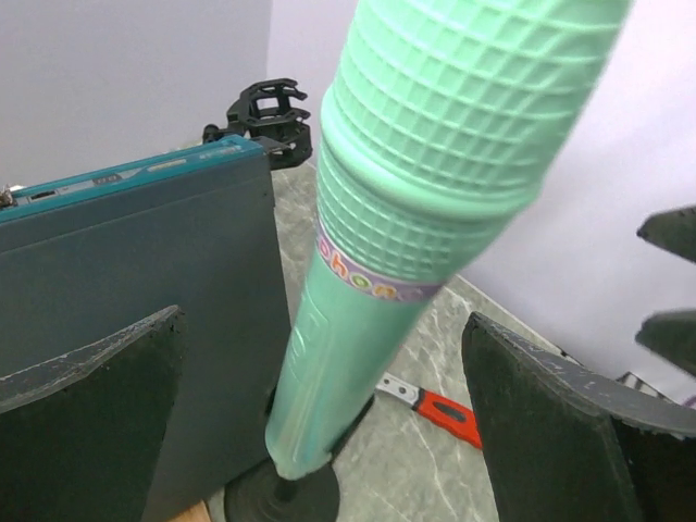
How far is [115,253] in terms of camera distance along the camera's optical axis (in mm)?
281

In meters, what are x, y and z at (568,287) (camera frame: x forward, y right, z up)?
(0.628, 0.294, -0.036)

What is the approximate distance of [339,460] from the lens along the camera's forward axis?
0.483 metres

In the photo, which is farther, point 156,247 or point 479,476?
point 479,476

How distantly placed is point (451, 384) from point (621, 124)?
342mm

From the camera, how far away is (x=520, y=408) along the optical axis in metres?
0.102

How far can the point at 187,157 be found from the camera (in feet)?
1.012

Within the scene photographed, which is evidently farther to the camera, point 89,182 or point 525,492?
point 89,182

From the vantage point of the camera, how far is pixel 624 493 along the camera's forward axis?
0.212ft

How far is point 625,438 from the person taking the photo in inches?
2.55

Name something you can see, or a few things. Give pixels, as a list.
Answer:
- mic (395, 185)

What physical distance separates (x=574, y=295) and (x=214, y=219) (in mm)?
506

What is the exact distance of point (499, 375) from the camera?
0.380ft

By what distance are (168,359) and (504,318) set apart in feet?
1.941

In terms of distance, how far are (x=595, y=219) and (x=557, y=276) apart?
0.334ft

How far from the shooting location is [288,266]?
0.632 meters

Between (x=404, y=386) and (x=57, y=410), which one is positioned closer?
(x=57, y=410)

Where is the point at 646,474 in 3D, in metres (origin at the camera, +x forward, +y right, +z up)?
(0.060, 0.039, -0.028)
